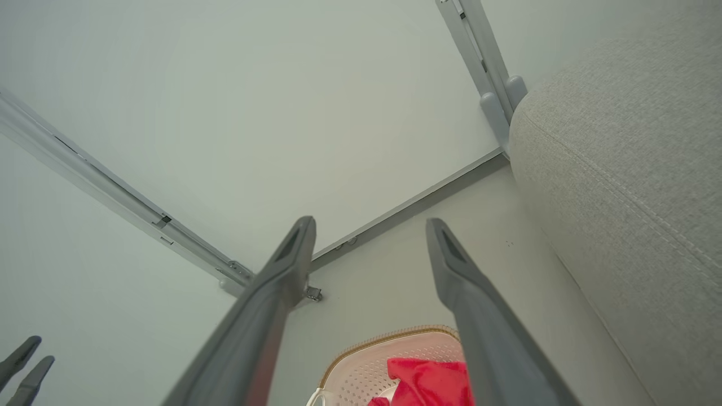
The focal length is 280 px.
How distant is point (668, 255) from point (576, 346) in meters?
0.333

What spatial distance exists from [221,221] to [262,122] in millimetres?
377

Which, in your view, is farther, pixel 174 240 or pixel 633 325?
pixel 174 240

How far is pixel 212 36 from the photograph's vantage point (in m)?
0.606

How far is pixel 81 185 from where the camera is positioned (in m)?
0.677

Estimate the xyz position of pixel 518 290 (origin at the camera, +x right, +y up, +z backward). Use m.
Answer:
(0.314, -0.173, -0.544)

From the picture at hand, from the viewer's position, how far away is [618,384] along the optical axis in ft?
1.197

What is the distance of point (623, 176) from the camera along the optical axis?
22.8cm

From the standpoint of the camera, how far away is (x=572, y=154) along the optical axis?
28.5 cm

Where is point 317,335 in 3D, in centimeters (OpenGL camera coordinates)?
(-12.3, -39.1, -81.1)

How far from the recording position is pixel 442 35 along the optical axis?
61.1 cm

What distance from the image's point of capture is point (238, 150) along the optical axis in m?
0.760

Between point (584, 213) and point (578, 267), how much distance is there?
97 mm

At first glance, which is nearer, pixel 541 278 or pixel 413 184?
pixel 541 278

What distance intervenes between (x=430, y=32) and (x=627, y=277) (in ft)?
1.937

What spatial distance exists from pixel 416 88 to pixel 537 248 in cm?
45.2

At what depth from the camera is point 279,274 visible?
82 millimetres

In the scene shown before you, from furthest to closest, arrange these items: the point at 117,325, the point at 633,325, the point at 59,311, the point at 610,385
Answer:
the point at 117,325, the point at 59,311, the point at 610,385, the point at 633,325

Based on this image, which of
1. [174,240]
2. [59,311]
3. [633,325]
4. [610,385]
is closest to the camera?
[633,325]

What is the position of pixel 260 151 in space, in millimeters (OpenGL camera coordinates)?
(-273, 140, -762)

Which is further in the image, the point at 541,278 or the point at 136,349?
the point at 136,349

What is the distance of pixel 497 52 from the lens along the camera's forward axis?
62.7cm

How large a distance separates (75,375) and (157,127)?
1.893ft
